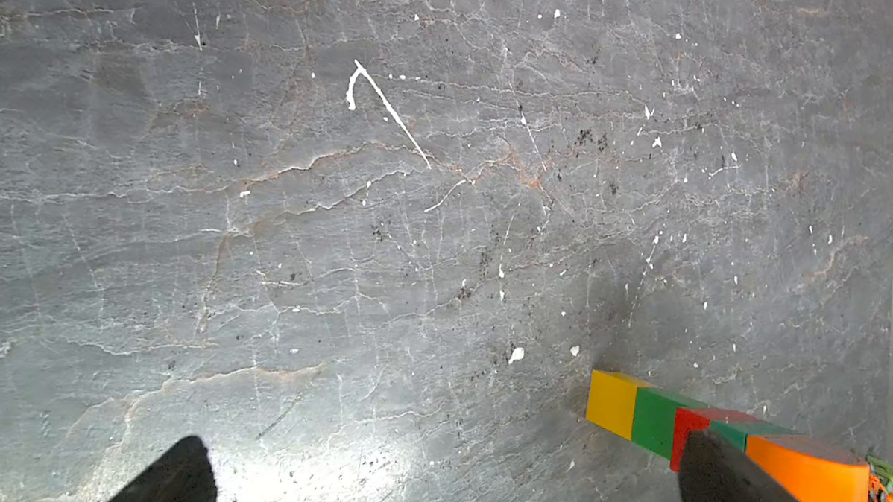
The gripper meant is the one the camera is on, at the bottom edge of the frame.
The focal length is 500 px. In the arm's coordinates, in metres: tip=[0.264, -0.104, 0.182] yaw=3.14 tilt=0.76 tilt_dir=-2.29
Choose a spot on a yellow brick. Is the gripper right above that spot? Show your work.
Yellow brick: at (614, 389)
Spot straight below the gripper: (263, 326)
Error right in the picture ≈ 0.222 m
Error up in the picture ≈ -0.058 m
Picture right, in the arm's axes = (cos(yaw), sin(yaw)) = (cos(3.14), sin(3.14)) = (-1.000, 0.002)
Picture up, in the arm's axes = (-sin(yaw), cos(yaw)) = (-0.002, -1.000)
Move = error right · picture right + error up · picture up = 0.222 · (-1.000, 0.002) + (-0.058) · (-0.002, -1.000) = (-0.222, 0.058) m
Goal = tip + move = (0.264, -0.104) + (-0.222, 0.058) = (0.042, -0.046) m
Distance to move = √((-0.222)² + 0.058²) = 0.229 m
Lined up (within 0.02 m)? 0.229 ≥ 0.02, so no
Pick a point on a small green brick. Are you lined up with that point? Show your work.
Small green brick: at (654, 417)
Spot straight below the gripper: (263, 326)
Error right in the picture ≈ 0.216 m
Error up in the picture ≈ -0.065 m
Picture right, in the arm's axes = (cos(yaw), sin(yaw)) = (cos(3.14), sin(3.14)) = (-1.000, 0.002)
Picture up, in the arm's axes = (-sin(yaw), cos(yaw)) = (-0.002, -1.000)
Move = error right · picture right + error up · picture up = 0.216 · (-1.000, 0.002) + (-0.065) · (-0.002, -1.000) = (-0.216, 0.065) m
Goal = tip + move = (0.264, -0.104) + (-0.216, 0.065) = (0.048, -0.039) m
Distance to move = √((-0.216)² + 0.065²) = 0.226 m
Lined up (within 0.02 m)? 0.226 ≥ 0.02, so no
